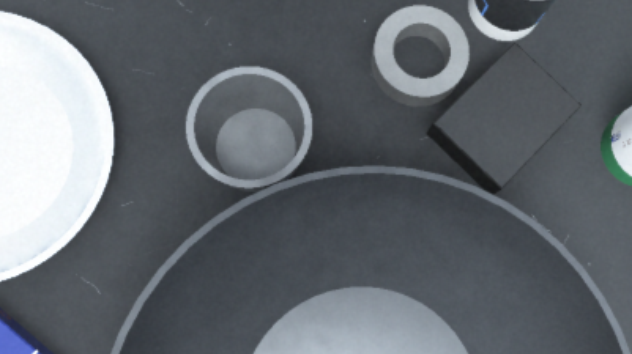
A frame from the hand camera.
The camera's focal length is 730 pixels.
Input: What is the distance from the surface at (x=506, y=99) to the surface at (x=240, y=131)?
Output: 5.7 inches
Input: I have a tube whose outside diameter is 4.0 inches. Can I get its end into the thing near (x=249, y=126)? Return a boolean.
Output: false
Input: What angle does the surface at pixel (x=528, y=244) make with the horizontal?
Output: 84 deg
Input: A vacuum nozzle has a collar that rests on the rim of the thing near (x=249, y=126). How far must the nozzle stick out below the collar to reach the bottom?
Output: 1.7 inches
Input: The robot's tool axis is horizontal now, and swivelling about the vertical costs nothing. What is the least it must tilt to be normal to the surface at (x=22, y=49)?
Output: 65 deg
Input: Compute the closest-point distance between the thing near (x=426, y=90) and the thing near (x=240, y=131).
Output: 2.0 inches
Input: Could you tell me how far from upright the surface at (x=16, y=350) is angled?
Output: 89 deg
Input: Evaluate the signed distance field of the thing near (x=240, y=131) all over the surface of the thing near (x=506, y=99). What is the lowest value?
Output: 2.6 inches
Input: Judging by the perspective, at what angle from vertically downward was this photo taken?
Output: 11 deg
